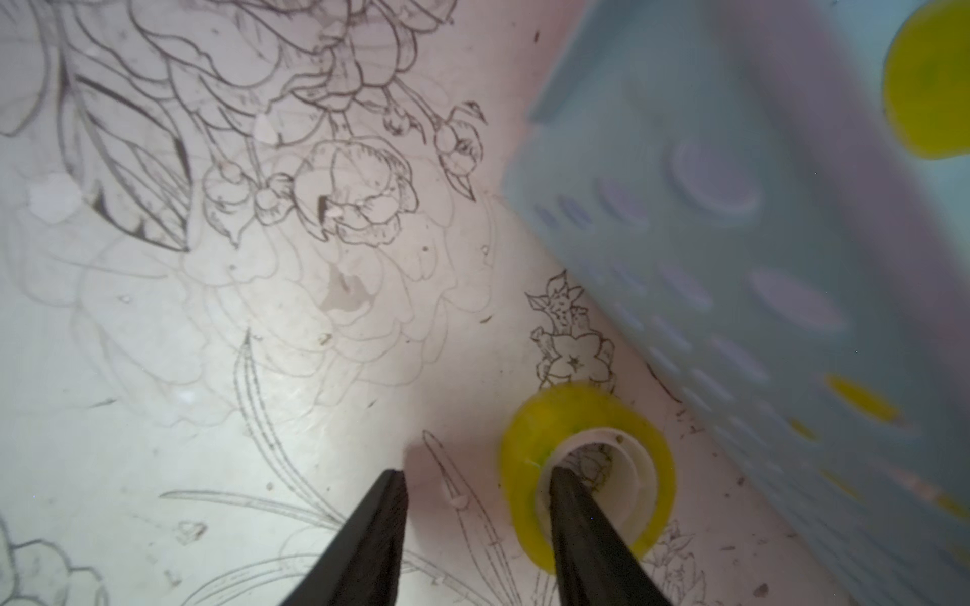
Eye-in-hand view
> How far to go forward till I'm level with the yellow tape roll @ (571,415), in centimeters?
1.3 cm
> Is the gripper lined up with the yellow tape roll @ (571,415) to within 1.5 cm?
No
